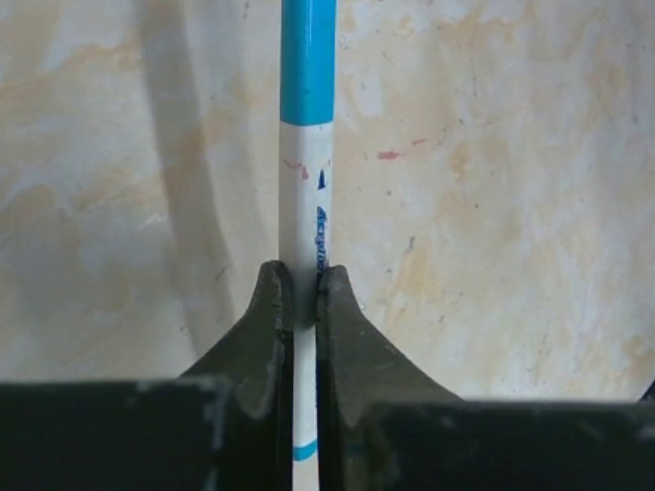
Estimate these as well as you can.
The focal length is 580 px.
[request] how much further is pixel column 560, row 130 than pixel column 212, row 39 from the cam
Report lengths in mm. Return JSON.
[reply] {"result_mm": 125}
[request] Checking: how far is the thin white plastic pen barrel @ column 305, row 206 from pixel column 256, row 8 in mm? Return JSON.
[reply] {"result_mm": 65}
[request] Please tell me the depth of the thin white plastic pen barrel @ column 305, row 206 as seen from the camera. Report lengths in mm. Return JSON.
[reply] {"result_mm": 134}
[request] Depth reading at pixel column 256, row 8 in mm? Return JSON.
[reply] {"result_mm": 160}
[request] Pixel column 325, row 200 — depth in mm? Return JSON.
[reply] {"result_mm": 137}
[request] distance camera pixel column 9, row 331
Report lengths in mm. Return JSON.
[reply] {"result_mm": 131}
